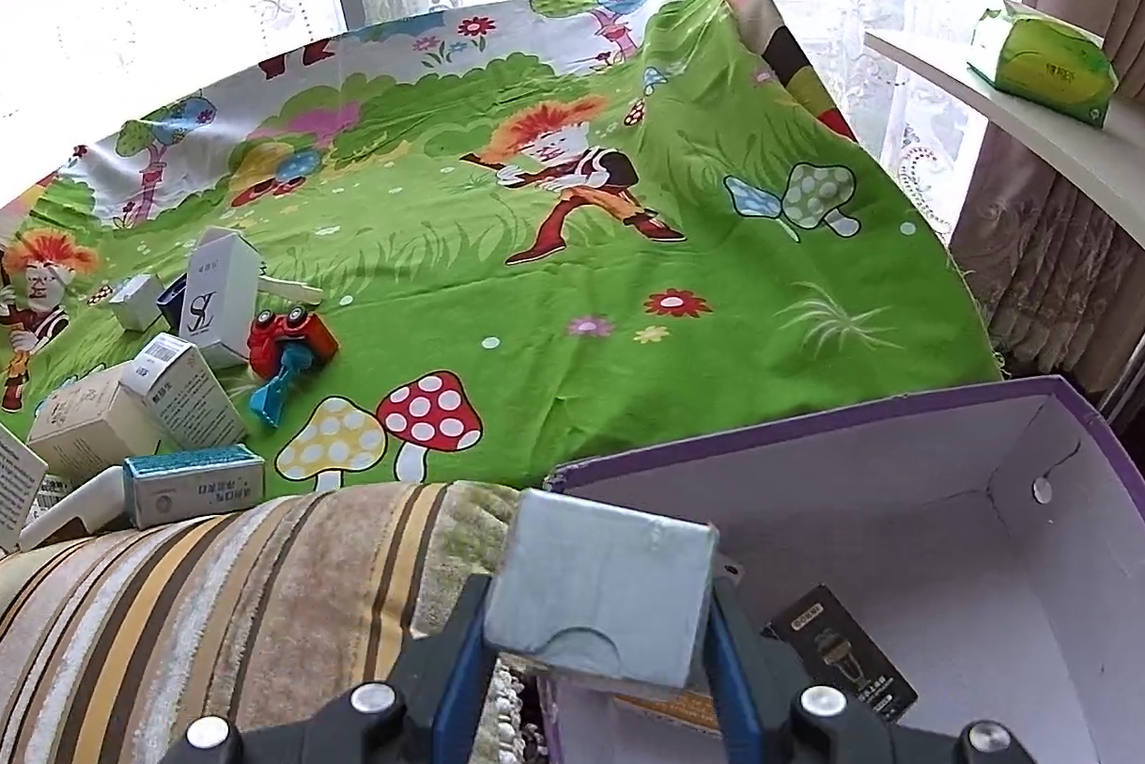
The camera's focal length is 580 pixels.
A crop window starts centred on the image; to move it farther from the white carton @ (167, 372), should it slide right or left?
right

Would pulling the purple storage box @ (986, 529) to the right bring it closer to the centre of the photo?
no

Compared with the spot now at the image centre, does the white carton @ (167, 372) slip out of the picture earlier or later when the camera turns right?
earlier

